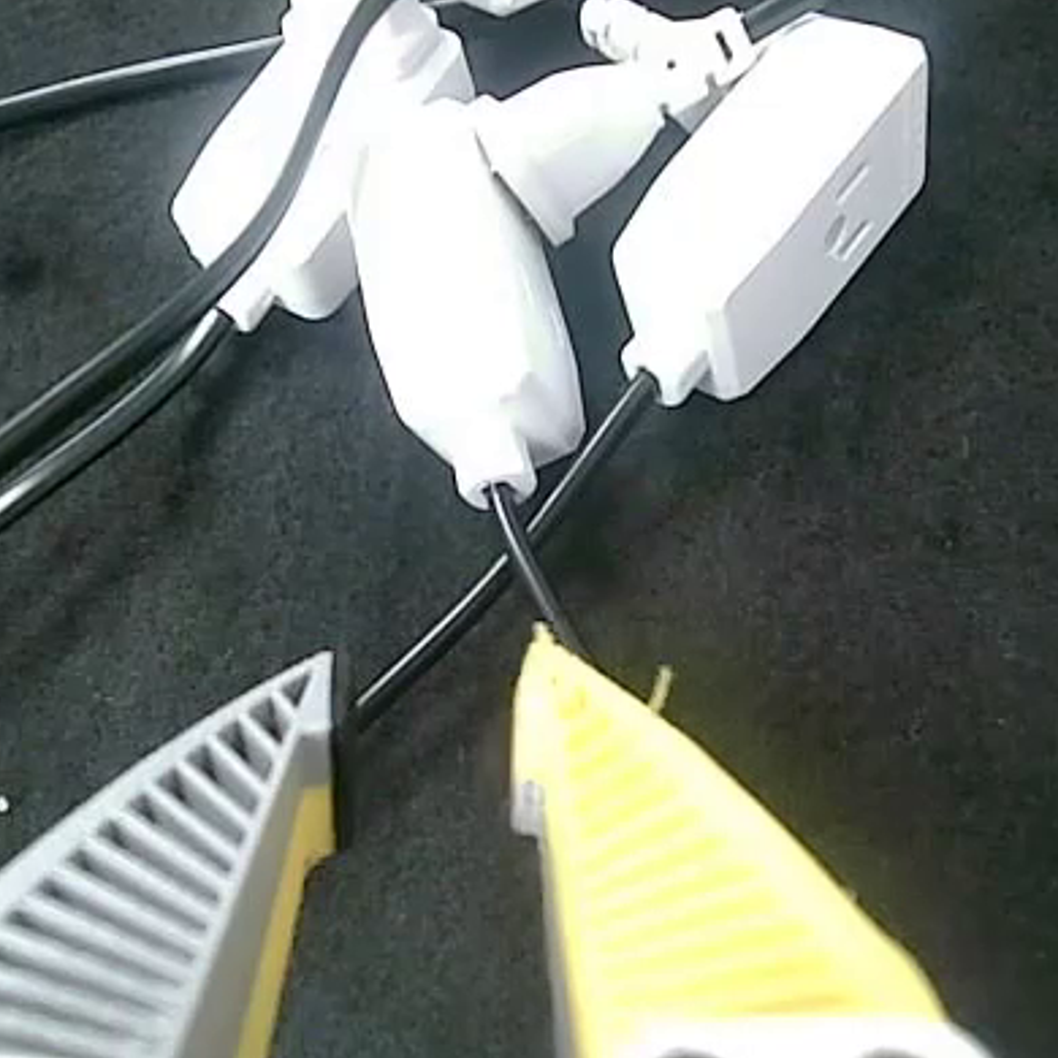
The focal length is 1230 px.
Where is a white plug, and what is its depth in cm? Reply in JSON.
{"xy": [798, 174], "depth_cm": 16.1}
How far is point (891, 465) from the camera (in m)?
0.173
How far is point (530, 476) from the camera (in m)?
0.164
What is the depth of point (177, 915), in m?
0.090
